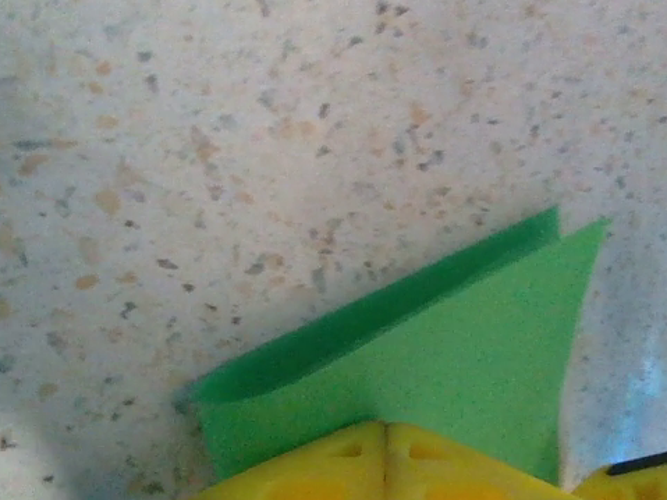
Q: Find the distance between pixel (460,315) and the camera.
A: Pixel (460,315) sits about 10.4cm away.
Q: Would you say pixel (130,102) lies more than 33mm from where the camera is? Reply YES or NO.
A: YES
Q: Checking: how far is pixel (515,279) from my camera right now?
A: Pixel (515,279) sits about 11.3cm away.
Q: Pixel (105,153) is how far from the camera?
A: Roughly 6.9cm from the viewpoint.
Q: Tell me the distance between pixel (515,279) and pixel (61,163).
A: Roughly 8.6cm in a straight line.
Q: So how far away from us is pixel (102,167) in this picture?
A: Close to 6.9cm.
